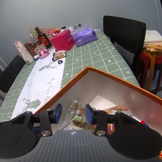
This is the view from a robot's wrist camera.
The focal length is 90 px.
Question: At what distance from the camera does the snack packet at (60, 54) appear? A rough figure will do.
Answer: 0.55 metres

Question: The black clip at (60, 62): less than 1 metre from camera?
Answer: yes

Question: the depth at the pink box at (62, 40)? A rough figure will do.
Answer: 0.56 metres

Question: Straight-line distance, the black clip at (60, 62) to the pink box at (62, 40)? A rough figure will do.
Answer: 0.15 metres

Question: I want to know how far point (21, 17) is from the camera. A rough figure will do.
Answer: 0.62 metres

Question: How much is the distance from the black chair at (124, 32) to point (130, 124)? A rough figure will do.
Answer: 0.53 metres

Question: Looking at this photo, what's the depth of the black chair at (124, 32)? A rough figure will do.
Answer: 0.44 metres

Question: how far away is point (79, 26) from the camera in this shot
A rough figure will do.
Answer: 0.71 metres

